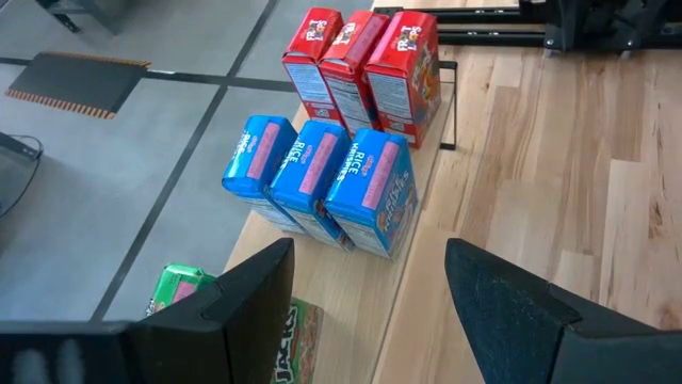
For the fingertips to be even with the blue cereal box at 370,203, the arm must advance 5.2in.
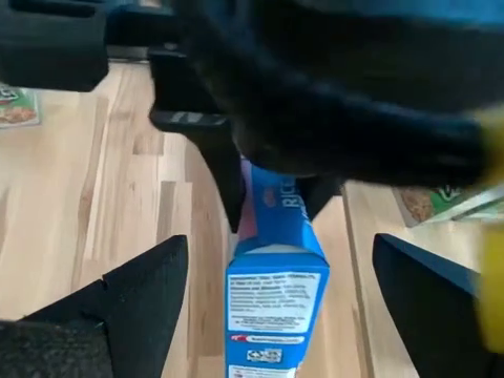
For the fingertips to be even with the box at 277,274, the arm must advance 0.7in.
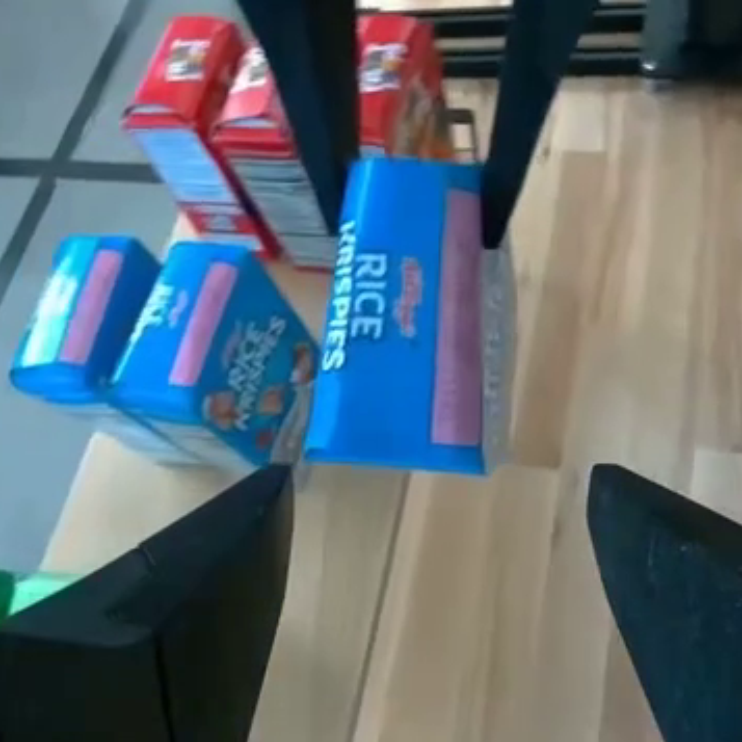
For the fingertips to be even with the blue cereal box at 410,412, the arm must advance 1.4in.
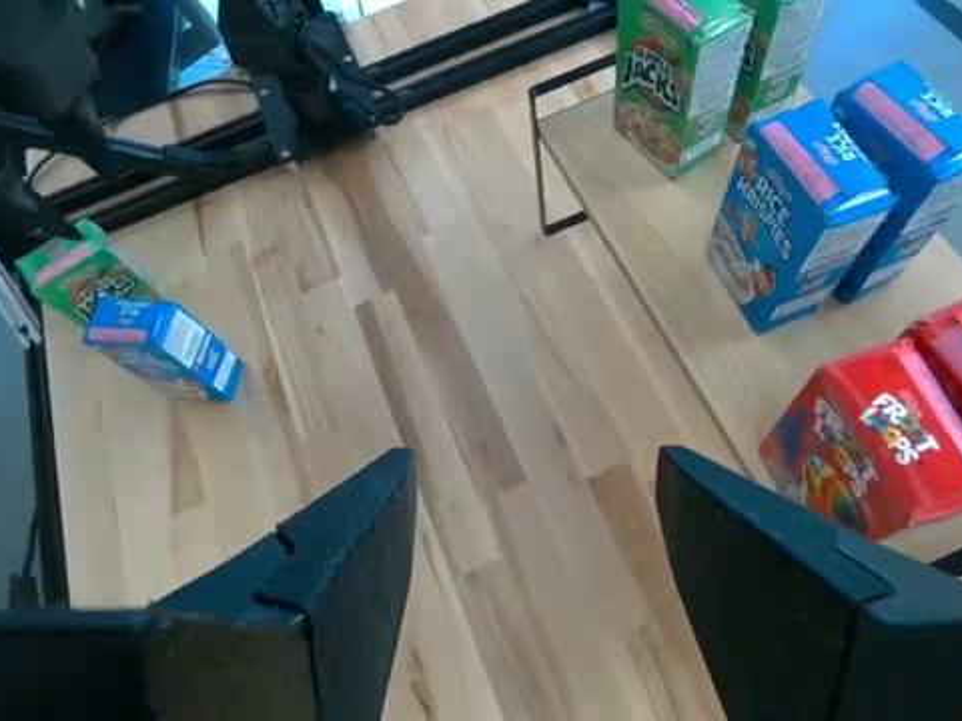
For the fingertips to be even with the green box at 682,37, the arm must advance 12.9in.
